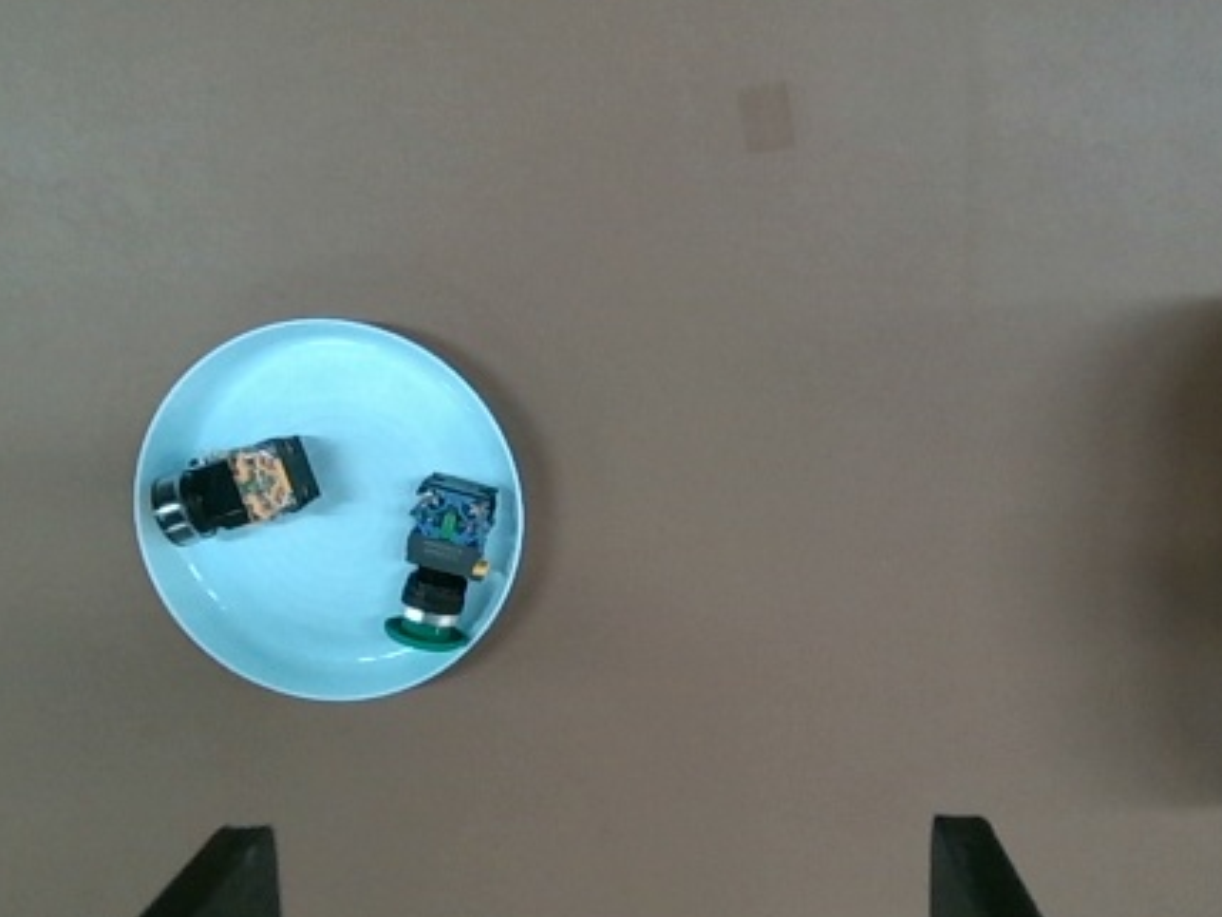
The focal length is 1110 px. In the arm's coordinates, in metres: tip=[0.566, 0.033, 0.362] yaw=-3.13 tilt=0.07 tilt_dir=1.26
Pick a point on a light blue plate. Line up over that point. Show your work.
Light blue plate: pixel (289, 599)
Going straight down, the gripper lands at: (678, 433)
Error right in the picture ≈ -0.195 m
Error up in the picture ≈ -0.080 m
Picture right, in the arm's axes = (cos(yaw), sin(yaw)) = (cos(-3.13), sin(-3.13)) = (-1.000, -0.012)
Picture up, in the arm's axes = (-sin(yaw), cos(yaw)) = (0.012, -1.000)
Move = error right × picture right + error up × picture up = -0.195 × (-1.000, -0.012) + (-0.080) × (0.012, -1.000) = (0.194, 0.082) m
Goal = tip + move = (0.566, 0.033) + (0.194, 0.082) = (0.760, 0.115) m
Distance to move = √(0.194² + 0.082²) = 0.211 m
Lined up before the move (within 0.02 m)? 0.211 ≥ 0.02, so no
